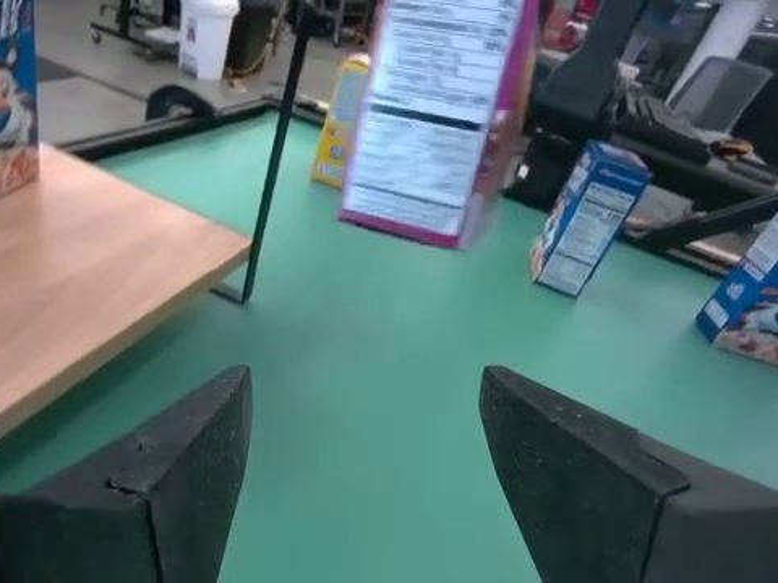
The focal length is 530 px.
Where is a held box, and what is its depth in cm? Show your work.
Pixel: (436, 112)
Endpoints: (364, 96), (494, 124)
Span in the image = √((494 − 364)² + (124 − 96)²) = 133 px
True span ≈ 3.9 cm
Depth = focal length × true span ÷ span in the image = 530 × 3.9 ÷ 133 = 15.5 cm
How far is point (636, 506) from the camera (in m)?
0.061
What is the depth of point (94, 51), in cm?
382.1
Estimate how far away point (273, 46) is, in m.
4.745
